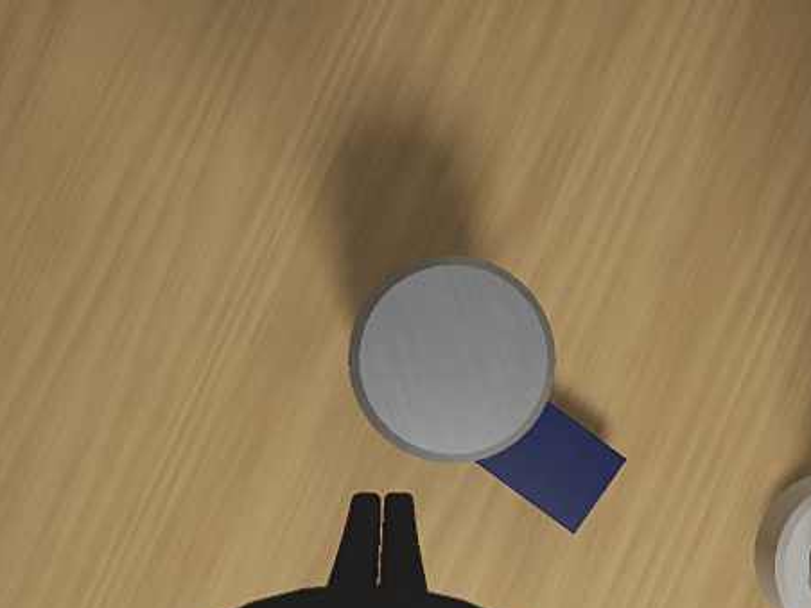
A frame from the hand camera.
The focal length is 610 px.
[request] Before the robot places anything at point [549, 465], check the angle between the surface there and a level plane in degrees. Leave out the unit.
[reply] 0
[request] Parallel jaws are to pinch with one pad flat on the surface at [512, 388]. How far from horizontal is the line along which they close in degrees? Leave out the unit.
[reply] 90
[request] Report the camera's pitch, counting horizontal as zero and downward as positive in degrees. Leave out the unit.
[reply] 85
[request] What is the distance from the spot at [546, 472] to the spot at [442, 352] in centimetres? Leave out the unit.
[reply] 12
